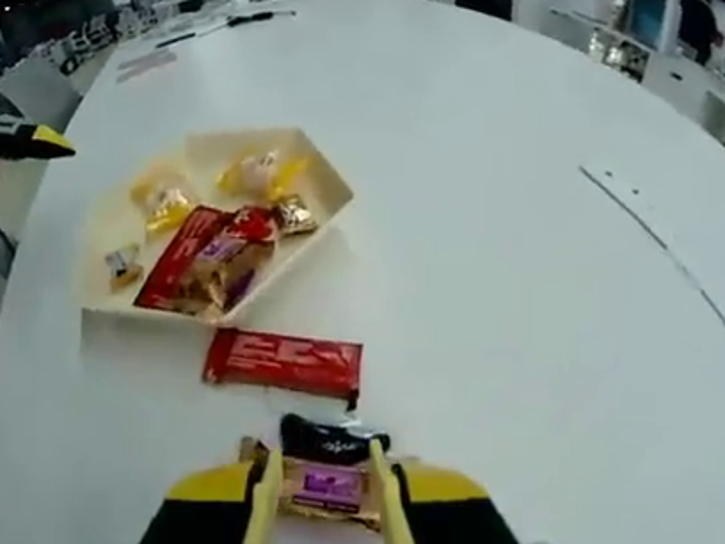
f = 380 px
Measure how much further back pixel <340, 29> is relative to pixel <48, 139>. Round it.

approx. 49 cm

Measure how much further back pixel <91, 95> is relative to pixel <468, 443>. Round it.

approx. 45 cm

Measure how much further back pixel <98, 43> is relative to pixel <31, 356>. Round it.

approx. 404 cm

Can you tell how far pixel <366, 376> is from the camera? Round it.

approx. 19 cm

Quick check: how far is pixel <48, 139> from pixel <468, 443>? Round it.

approx. 40 cm

